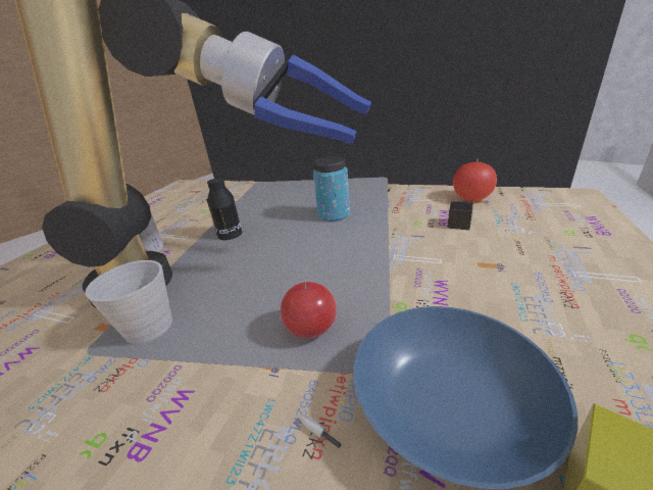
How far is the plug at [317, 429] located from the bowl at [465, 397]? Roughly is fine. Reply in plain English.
Measured in 3D, the distance from the plug at [317, 429] to the bowl at [465, 397] is 137 mm.
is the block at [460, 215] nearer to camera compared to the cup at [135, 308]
No
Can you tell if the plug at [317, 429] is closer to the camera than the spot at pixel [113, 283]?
Yes
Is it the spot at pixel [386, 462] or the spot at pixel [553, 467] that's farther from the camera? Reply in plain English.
Between the spot at pixel [386, 462] and the spot at pixel [553, 467], the more distant from the lens is the spot at pixel [386, 462].
